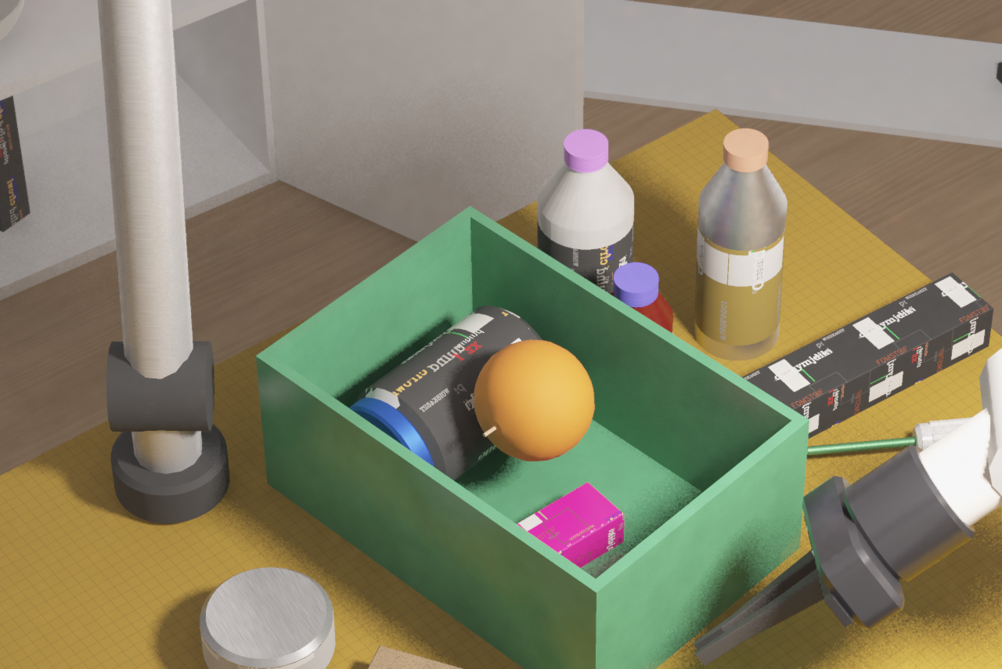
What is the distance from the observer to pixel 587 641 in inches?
79.78

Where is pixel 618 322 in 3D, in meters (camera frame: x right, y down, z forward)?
(0.077, -0.008, 2.174)

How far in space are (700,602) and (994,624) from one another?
0.634 ft

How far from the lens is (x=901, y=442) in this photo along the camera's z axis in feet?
7.291

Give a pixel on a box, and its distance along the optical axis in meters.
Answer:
[879,353], 2.251 meters

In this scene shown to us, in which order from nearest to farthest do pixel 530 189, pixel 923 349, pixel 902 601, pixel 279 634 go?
1. pixel 902 601
2. pixel 279 634
3. pixel 923 349
4. pixel 530 189

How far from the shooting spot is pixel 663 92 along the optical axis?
11.789 feet

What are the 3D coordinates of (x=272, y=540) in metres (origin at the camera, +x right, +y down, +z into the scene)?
(-0.152, 0.137, 2.185)

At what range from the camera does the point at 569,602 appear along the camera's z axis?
2.017 m

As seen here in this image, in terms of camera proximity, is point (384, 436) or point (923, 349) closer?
point (384, 436)

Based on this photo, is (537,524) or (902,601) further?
(537,524)

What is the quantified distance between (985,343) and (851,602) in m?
0.427

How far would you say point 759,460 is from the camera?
6.779ft

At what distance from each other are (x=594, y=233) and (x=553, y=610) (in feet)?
1.019

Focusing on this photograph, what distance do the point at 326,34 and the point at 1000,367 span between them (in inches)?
58.21

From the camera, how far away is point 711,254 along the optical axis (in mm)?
2245

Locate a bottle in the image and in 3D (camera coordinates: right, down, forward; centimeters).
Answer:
(740, 252), at (16.2, -5.5, 223.1)

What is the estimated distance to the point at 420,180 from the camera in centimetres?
337.0

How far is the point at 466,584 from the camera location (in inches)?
82.60
